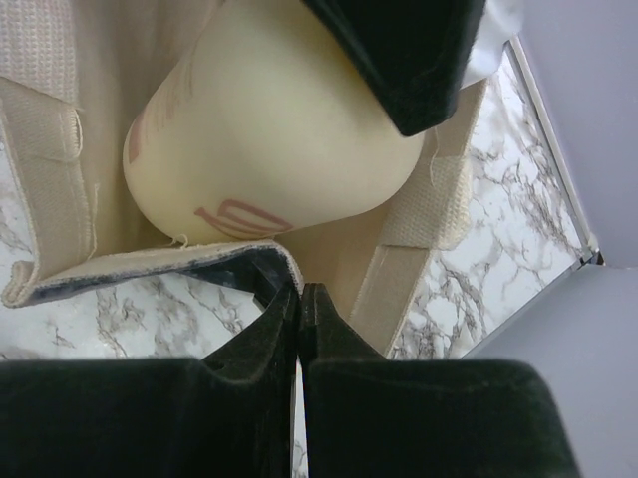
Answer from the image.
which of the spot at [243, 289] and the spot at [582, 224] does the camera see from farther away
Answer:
the spot at [582, 224]
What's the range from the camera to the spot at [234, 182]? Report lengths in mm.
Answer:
116 mm
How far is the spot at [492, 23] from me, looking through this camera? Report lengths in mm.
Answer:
79 mm
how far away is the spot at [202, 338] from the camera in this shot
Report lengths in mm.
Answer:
410 mm
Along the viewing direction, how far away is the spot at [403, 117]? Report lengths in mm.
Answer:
89 mm
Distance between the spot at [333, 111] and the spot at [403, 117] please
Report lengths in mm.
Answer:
19 mm
